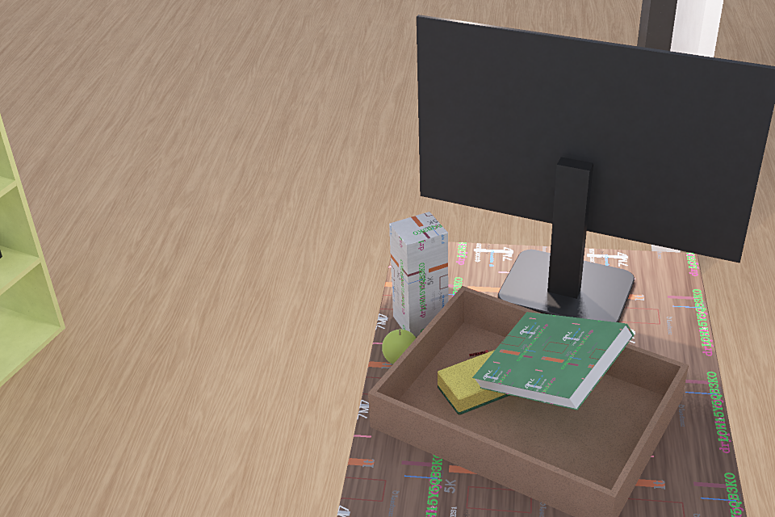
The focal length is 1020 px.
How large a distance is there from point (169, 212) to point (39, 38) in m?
1.753

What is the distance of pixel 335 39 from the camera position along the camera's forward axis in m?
4.744

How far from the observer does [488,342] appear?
1.745m

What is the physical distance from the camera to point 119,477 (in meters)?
2.680

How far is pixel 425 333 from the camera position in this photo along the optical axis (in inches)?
65.42

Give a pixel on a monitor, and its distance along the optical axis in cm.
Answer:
(590, 149), 166.1 cm

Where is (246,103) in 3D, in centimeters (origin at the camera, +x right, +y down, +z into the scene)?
(-59.3, -65.0, 427.8)

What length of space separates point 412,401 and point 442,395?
0.168 feet

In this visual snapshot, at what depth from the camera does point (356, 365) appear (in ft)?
9.791

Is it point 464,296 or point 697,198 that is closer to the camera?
point 697,198

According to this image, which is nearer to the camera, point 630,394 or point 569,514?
point 569,514

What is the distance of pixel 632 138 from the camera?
1.618m

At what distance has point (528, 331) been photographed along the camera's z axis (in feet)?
5.264

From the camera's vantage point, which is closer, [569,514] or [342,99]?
[569,514]

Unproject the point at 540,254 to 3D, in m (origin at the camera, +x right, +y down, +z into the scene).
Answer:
(0.290, -0.008, 1.925)

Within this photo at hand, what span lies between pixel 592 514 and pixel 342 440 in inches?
54.93

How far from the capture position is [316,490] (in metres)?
2.618

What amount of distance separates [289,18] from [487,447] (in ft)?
12.523
